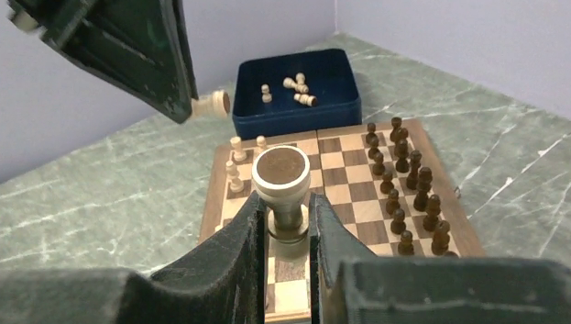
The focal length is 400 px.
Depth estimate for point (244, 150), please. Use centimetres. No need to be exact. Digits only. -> 54
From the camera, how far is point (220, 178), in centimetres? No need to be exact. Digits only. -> 52
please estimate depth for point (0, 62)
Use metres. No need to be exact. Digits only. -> 0.58
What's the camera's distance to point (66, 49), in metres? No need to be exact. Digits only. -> 0.21
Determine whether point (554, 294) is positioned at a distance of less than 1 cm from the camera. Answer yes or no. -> No.
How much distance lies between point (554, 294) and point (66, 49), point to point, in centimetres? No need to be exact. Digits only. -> 24
